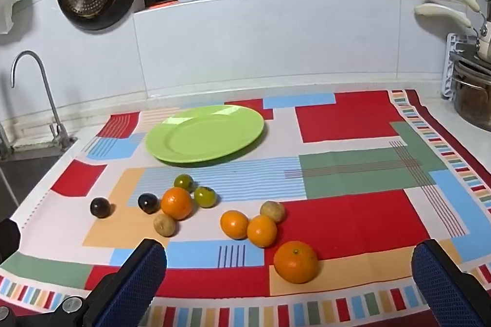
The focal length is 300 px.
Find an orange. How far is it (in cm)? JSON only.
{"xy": [296, 262], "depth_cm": 25.8}
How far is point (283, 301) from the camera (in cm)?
25.1
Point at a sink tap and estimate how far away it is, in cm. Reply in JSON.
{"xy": [61, 139], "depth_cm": 55.4}
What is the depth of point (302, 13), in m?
0.575
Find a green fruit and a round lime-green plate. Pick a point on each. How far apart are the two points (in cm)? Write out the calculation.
Green fruit: at (204, 196), depth ~ 36.0 cm
Round lime-green plate: at (199, 134), depth ~ 53.9 cm
Gap across the image ~ 10.7 cm
Depth gap = 53.9 - 36.0 = 17.9 cm
Straight-line distance = sqrt(gap across the image**2 + depth gap**2) = sqrt(10.7**2 + 17.9**2) = 20.9 cm
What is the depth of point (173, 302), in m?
0.247
